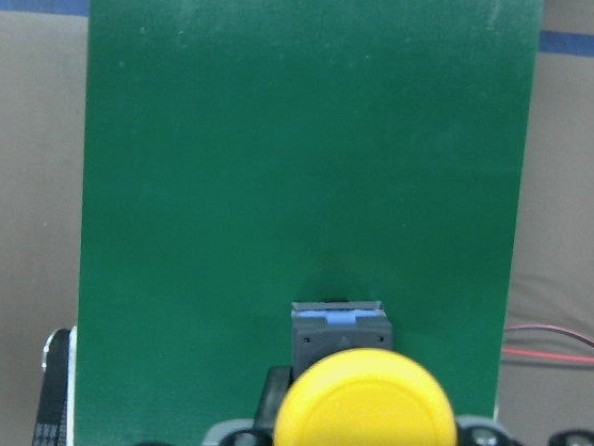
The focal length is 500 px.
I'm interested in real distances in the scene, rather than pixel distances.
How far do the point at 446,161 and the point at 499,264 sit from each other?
39mm

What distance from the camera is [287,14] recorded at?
163 millimetres

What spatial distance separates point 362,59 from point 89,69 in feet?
0.299

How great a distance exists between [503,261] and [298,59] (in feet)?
0.316

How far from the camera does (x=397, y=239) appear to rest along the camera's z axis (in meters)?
0.167

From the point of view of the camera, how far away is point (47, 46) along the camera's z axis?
0.785ft

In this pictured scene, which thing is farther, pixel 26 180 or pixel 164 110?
pixel 26 180

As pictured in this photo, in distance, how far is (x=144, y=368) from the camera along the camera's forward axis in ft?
0.578

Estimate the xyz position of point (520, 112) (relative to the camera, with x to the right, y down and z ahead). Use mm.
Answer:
(73, -36, 160)

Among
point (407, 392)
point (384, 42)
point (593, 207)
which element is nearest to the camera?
point (407, 392)

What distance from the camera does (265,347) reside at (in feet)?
0.570

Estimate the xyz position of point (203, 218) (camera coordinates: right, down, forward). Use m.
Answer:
(-0.032, -0.002, 0.170)

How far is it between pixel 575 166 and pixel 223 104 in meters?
0.172

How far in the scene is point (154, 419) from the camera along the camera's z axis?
0.178m

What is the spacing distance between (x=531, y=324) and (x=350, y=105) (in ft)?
0.500

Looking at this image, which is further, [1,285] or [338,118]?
[1,285]

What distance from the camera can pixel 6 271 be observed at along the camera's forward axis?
0.250m

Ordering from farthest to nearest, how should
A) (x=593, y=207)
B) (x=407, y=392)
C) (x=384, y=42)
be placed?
1. (x=593, y=207)
2. (x=384, y=42)
3. (x=407, y=392)

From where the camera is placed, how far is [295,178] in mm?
168

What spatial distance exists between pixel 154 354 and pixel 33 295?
0.111m

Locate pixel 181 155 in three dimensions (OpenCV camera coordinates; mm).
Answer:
(-39, -23, 168)

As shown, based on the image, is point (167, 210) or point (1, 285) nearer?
point (167, 210)

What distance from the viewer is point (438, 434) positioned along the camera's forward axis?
11.4 centimetres
